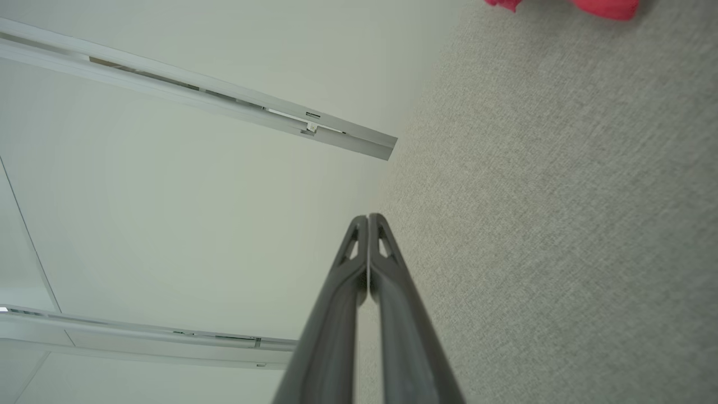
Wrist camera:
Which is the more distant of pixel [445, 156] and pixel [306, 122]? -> pixel [306, 122]
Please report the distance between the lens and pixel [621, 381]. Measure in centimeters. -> 10.9cm
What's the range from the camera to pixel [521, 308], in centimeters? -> 15.6cm
